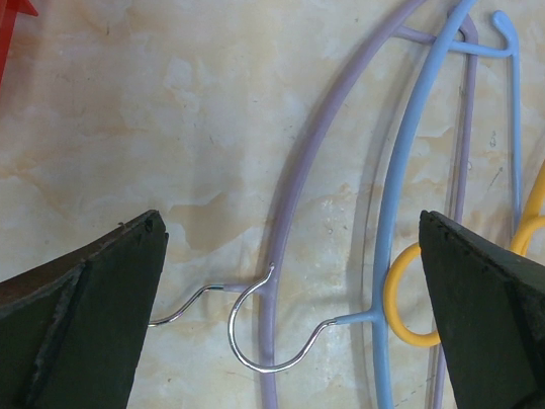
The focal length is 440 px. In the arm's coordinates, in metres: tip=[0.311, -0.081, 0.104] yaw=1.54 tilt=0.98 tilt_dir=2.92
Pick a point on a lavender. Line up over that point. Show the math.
Lavender: at (314, 136)
Going straight down, the gripper lands at: (246, 215)
Offset right in the picture ~ 0.037 m
Offset up in the picture ~ 0.043 m
Picture right, in the arm's axes = (cos(yaw), sin(yaw)) = (cos(1.54), sin(1.54)) = (0.031, 1.000)
Picture up, in the arm's axes = (-sin(yaw), cos(yaw)) = (-1.000, 0.031)
Move = offset right * picture right + offset up * picture up = 0.037 * (0.031, 1.000) + 0.043 * (-1.000, 0.031) = (-0.042, 0.038) m
Target = tip + move = (0.311, -0.081) + (-0.042, 0.038) = (0.269, -0.043) m
Length of the move = sqrt((-0.042)**2 + 0.038**2) = 0.057 m
Lined up before the move (within 0.02 m)? 0.057 >= 0.02, so no
